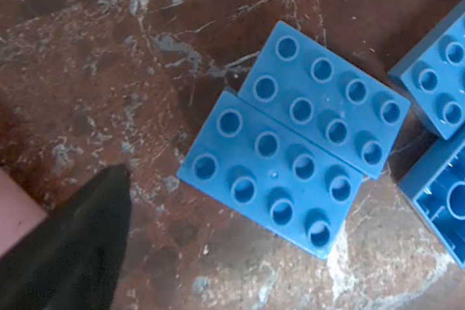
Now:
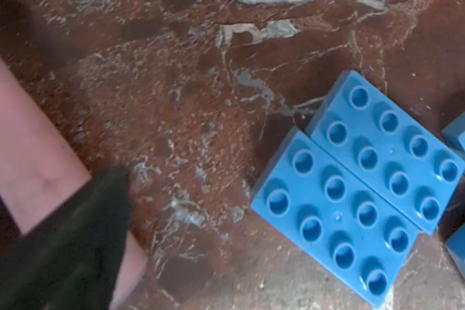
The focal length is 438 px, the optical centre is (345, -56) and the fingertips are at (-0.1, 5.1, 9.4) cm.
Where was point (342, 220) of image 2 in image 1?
[279, 176]
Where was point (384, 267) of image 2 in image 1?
[327, 217]
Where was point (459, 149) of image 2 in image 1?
[403, 88]
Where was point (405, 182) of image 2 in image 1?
[343, 129]
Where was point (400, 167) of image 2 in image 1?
[336, 114]
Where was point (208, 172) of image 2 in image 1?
[135, 145]
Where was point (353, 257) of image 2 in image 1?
[292, 212]
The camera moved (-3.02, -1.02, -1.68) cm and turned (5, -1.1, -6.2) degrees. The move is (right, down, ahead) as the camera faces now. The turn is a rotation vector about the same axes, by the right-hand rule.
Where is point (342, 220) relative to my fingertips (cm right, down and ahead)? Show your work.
In image 1: (279, 176)
Lens distortion: small
Corrected for the turn = (279, 176) rotated by (-5, 1.1, 6.2) degrees = (256, 218)
Shift in x = 256 − 342 = -86 px
Pixels from centre = 256 − 345 = -89 px
Depth = (focal length × move right − pixels from centre × move ahead) ÷ shift = (438 × (-3.02) − (-89) × (-1.68)) ÷ (-86) = (-1322.76 − 149.52) ÷ (-86) = -1472.28 ÷ (-86) = 17.1 cm
Right of the camera ≈ -0.1 cm
Down from the camera ≈ 10.1 cm
Offset = (right, down, depth) − fingertips = (-0.1, 10.1, 17.1) − (-0.1, 5.1, 9.4) = (0.0, 5.0, 7.7) cm
Would closing now pinch that exact spot? no
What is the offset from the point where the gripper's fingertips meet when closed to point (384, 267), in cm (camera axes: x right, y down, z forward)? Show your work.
In image 1: (327, 217)
Lens distortion: small
Corrected for the turn = (327, 217) rotated by (-5, 1.1, 6.2) degrees = (301, 269)
Shift in x = 301 − 384 = -83 px
Pixels from centre = 301 − 345 = -44 px
Depth = (focal length × move right − pixels from centre × move ahead) ÷ shift = (438 × (-3.02) − (-44) × (-1.68)) ÷ (-83) = (-1322.76 − 73.92) ÷ (-83) = -1396.68 ÷ (-83) = 16.8 cm
Right of the camera ≈ 1.5 cm
Down from the camera ≈ 11.7 cm
Offset = (right, down, depth) − fingertips = (1.5, 11.7, 16.8) − (-0.1, 5.1, 9.4) = (1.6, 6.6, 7.4) cm
Would closing now pinch that exact spot? no
